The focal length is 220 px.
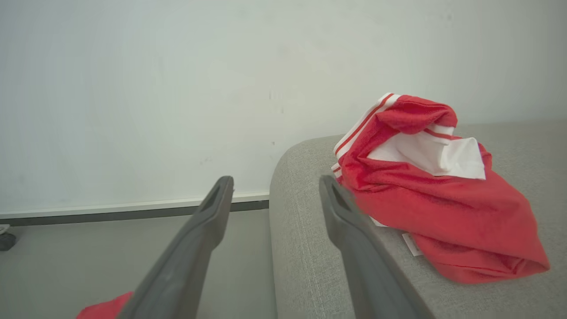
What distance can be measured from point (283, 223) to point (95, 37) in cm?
54.5

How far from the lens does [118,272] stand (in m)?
0.566

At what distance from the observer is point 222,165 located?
24.39 inches

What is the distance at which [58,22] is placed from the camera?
0.392m

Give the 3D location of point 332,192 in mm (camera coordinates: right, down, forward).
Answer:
(21, 7, 94)

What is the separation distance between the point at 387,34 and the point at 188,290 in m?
0.584

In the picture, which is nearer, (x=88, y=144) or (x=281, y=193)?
(x=281, y=193)

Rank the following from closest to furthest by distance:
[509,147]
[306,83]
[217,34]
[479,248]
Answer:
[479,248] → [509,147] → [217,34] → [306,83]

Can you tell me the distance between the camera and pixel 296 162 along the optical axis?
387 mm

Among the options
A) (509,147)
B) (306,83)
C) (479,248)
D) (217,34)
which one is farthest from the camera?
(306,83)

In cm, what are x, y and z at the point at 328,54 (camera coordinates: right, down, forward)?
(9.7, -27.4, 47.5)

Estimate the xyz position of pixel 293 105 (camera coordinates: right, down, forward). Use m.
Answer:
(0.019, -0.178, 0.537)

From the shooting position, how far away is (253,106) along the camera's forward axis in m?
0.531

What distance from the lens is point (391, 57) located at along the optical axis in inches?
19.20

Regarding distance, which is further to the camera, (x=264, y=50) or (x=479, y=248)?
(x=264, y=50)

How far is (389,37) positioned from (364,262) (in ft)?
1.833

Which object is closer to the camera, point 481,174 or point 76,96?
point 481,174

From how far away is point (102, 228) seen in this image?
0.680 meters

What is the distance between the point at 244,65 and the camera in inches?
18.69

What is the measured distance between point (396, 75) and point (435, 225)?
452 mm

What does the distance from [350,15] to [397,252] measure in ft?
1.535

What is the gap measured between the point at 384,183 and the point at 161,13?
0.516 m

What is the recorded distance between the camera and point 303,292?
234 mm
